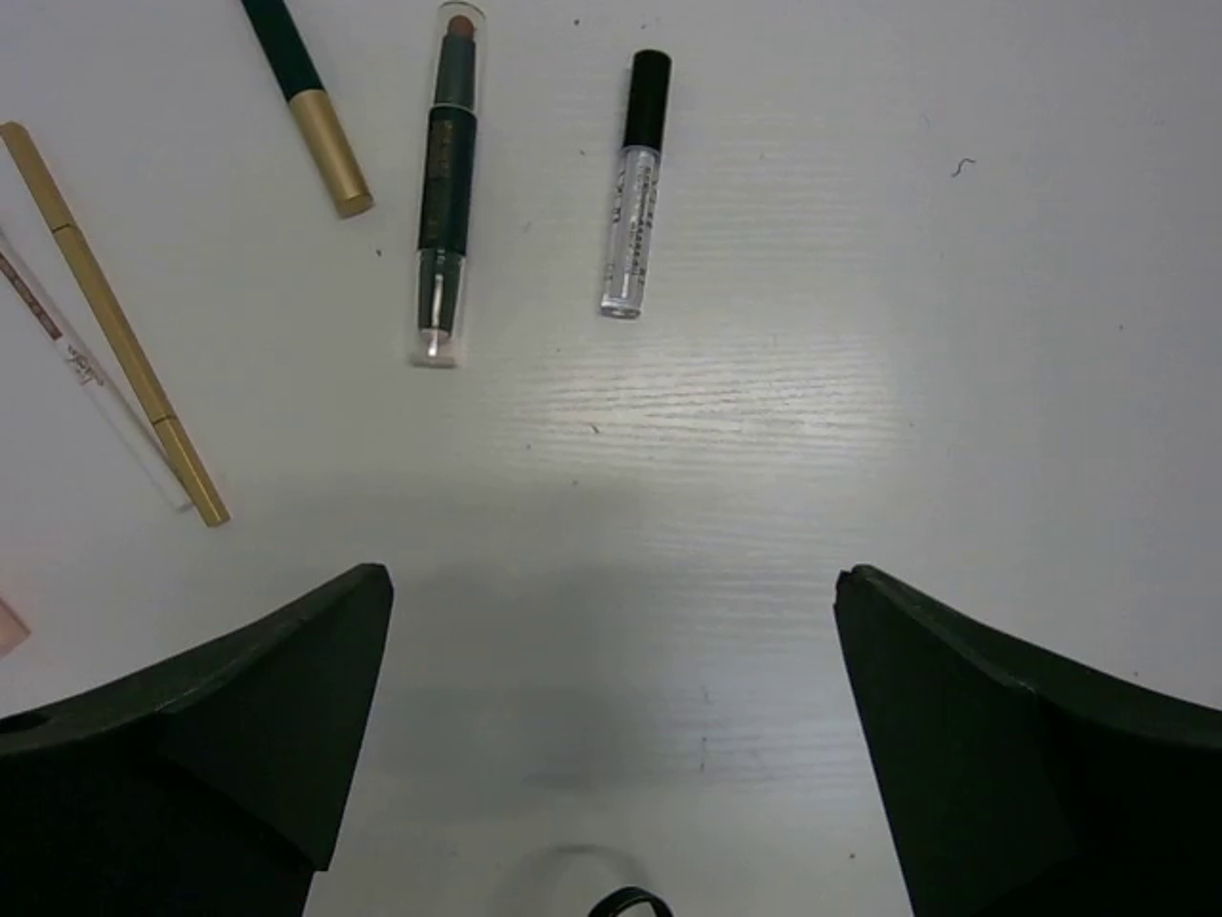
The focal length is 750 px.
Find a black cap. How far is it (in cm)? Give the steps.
Location: (648, 100)
Edges: (642, 144), (654, 51)
Span in pixels = sqrt((654 - 642)^2 + (144 - 51)^2) = 94 px
Physical span ≈ 3.2 cm
Depth = focal length * physical span / span in pixels = 750 * 3.2 / 94 = 25.5 cm
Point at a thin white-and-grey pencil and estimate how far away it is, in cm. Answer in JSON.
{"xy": [105, 396], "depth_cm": 25.4}
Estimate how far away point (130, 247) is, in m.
0.254
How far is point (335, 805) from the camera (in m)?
0.120
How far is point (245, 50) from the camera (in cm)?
25.5
